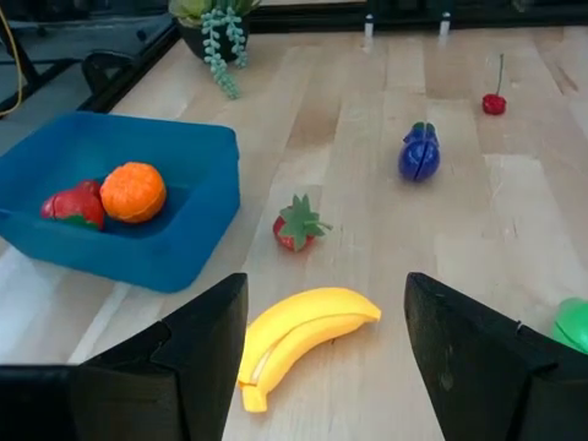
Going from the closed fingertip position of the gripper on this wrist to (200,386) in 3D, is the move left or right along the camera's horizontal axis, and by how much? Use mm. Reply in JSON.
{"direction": "left", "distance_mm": 26}

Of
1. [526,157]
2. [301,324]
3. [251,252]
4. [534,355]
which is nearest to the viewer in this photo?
[534,355]

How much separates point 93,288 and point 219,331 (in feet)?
0.845

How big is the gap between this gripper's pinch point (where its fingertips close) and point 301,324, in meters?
0.119

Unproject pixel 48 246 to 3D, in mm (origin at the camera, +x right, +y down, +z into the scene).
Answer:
(-174, 19, 279)

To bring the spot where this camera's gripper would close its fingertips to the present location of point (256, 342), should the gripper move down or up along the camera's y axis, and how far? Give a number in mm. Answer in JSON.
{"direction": "down", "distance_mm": 46}

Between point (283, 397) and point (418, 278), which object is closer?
point (418, 278)

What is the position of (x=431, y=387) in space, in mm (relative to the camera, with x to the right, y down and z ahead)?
(31, 38, 89)

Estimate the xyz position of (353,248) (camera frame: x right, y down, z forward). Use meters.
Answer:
(0.044, 0.021, 0.298)

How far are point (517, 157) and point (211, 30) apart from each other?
389mm

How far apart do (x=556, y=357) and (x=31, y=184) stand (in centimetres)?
38.6

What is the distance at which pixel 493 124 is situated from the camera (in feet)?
1.291

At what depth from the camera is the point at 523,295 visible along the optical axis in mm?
255

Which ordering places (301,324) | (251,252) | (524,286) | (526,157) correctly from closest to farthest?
(301,324), (524,286), (251,252), (526,157)

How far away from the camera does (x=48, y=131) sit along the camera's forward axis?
34.8 cm

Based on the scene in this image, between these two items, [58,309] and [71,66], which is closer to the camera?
[58,309]

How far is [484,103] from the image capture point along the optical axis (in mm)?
410

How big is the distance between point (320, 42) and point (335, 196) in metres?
0.338

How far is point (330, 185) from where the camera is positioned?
13.86 inches

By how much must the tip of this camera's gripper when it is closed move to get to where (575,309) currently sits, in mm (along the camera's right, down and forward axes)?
(141, 27, 101)

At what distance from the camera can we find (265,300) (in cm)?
27.1

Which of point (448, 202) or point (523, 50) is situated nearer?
point (448, 202)

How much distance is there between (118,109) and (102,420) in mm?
520

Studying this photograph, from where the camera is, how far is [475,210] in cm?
31.4

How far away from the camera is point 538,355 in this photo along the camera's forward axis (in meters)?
0.061

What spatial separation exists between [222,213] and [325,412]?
16.2cm

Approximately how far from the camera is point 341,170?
365 millimetres
